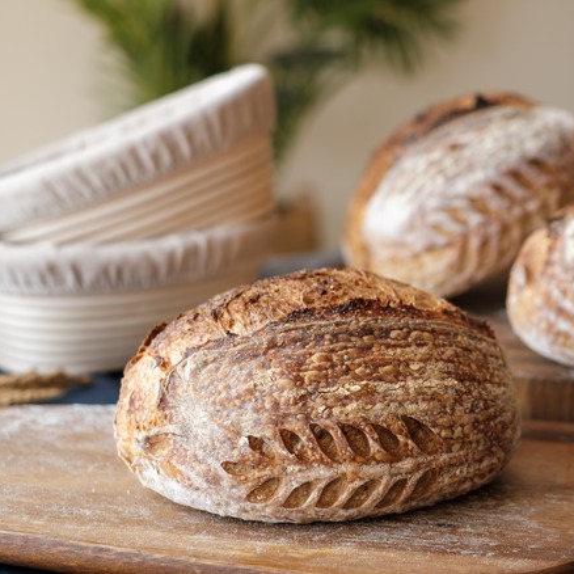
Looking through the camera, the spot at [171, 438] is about 999 millimeters away.
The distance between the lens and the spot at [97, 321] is 1374 millimeters.
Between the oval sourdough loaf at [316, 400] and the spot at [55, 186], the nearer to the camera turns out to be the oval sourdough loaf at [316, 400].
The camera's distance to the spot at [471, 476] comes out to 1024 millimeters.
